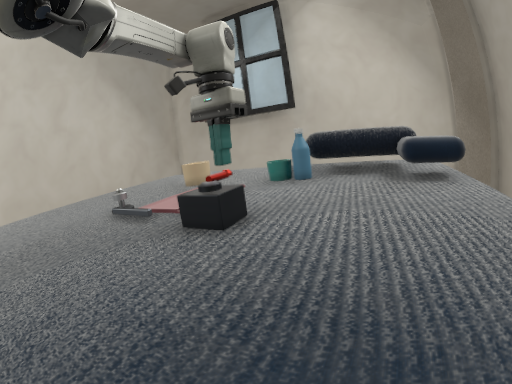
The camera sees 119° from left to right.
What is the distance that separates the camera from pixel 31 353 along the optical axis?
0.118 metres

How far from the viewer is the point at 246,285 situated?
0.242 meters

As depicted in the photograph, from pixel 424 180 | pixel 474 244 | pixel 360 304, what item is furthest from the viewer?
pixel 424 180

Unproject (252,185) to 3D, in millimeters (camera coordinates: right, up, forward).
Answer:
(-12, 23, 862)

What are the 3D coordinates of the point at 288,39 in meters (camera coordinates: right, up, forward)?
(0.361, 1.692, 2.349)

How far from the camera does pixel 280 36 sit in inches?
87.75

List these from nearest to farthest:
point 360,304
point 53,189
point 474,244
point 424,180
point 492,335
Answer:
point 492,335 < point 360,304 < point 474,244 < point 424,180 < point 53,189

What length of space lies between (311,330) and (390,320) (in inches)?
2.49

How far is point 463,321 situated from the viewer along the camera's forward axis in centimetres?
12.1

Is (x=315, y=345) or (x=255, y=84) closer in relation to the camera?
(x=315, y=345)

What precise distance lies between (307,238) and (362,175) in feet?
1.801

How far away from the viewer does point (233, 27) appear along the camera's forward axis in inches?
95.83

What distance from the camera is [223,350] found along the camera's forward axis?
0.153 metres

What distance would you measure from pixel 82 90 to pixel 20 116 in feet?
2.488

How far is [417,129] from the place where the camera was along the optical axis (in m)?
2.006

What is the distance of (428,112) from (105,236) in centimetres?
264.0

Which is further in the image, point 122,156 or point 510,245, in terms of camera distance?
point 122,156

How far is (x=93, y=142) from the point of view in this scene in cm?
217.8

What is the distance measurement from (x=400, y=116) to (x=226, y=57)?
229.1 cm

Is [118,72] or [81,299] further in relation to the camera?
[118,72]

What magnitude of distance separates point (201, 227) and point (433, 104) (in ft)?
8.227

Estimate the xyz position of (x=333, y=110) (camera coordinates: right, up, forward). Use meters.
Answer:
(0.797, 0.839, 2.348)

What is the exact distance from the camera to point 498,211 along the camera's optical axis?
0.281 m
